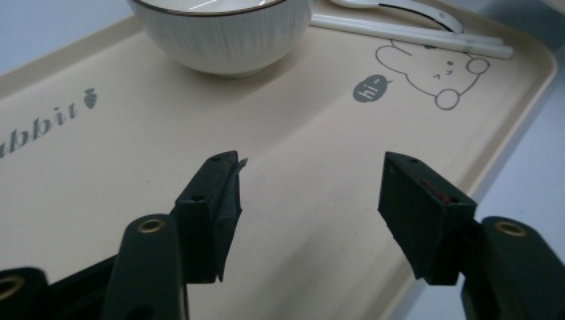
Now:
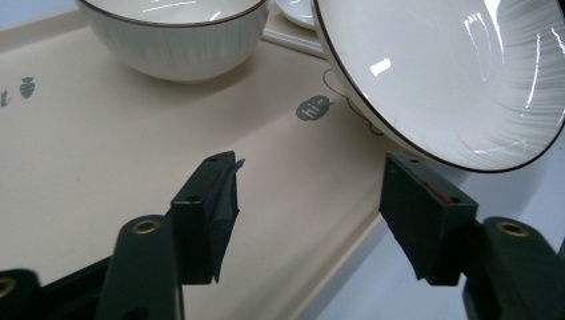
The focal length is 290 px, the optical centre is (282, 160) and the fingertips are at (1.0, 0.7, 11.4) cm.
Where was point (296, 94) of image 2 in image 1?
[350, 75]
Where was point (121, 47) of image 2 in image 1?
[177, 45]
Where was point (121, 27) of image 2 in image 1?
[178, 23]
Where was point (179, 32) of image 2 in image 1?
[234, 19]
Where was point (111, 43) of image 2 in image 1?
[166, 42]
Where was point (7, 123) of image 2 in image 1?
[76, 134]
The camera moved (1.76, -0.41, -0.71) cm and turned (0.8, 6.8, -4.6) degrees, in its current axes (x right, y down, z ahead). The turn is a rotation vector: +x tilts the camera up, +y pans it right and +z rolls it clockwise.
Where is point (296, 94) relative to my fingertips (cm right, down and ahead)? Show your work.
Match in image 1: (350, 75)
Lens distortion: small
With the camera's turn undone = (350, 75) rotated by (-0.8, -6.8, 4.6) degrees = (321, 85)
Parallax in x = 321 − 296 = 25 px
Pixels from centre = 321 − 282 = 39 px
Depth = (focal length × move right − pixels from centre × move ahead) / parallax = (290 × 1.76 − 39 × (-0.71)) / 25 = (510.4 − (-27.69)) / 25 = 538.09 / 25 = 21.5 cm
Right of the camera = (x − centre x) × depth / focal length = (296 − 282) × 21.5 / 290 = 1.0 cm
Down from the camera = (y − centre y) × depth / focal length = (94 − 160) × 21.5 / 290 = -4.9 cm
Offset = (right, down, depth) − fingertips = (1.0, -4.9, 21.5) − (1.0, 0.7, 11.4) = (0.0, -5.6, 10.1) cm
Would closing now pinch that exact spot? no
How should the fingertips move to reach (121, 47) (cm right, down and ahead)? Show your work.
Match in image 1: (177, 45)
Lens distortion: small
With the camera's turn undone = (177, 45) rotated by (-0.8, -6.8, 4.6) degrees = (147, 34)
Parallax in x = 147 − 121 = 26 px
Pixels from centre = 147 − 282 = -135 px
Depth = (focal length × move right − pixels from centre × move ahead) / parallax = (290 × 1.76 − (-135) × (-0.71)) / 26 = (510.4 − 95.85) / 26 = 414.55 / 26 = 15.9 cm
Right of the camera = (x − centre x) × depth / focal length = (121 − 282) × 15.9 / 290 = -8.8 cm
Down from the camera = (y − centre y) × depth / focal length = (47 − 160) × 15.9 / 290 = -6.2 cm
Offset = (right, down, depth) − fingertips = (-8.8, -6.2, 15.9) − (1.0, 0.7, 11.4) = (-9.8, -6.9, 4.5) cm
Would closing now pinch that exact spot? no
